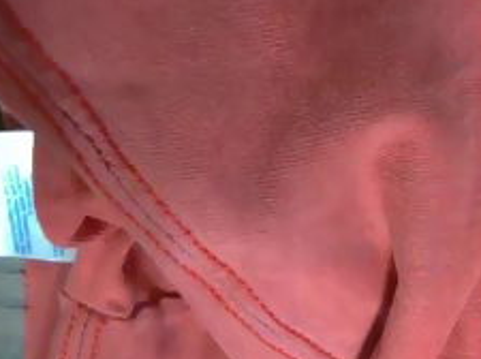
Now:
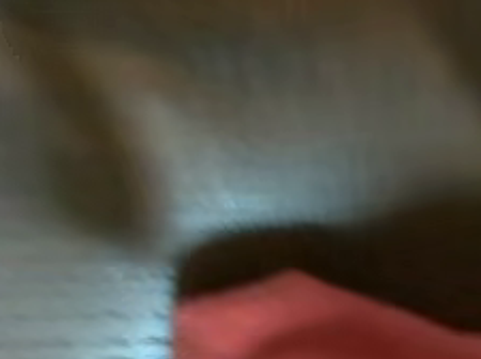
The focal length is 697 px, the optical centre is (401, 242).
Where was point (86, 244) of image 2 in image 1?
out of view
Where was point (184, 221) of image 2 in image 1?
out of view
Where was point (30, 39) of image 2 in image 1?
out of view
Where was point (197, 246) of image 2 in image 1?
out of view
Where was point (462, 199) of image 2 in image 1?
out of view
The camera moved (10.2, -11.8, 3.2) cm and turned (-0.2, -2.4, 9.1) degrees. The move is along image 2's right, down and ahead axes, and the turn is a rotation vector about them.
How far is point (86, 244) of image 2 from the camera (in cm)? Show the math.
In image 1: out of view, so can't triangulate
Depth ≈ 11.4 cm
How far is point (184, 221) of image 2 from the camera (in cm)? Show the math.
In image 1: out of view, so can't triangulate
Depth ≈ 11.7 cm
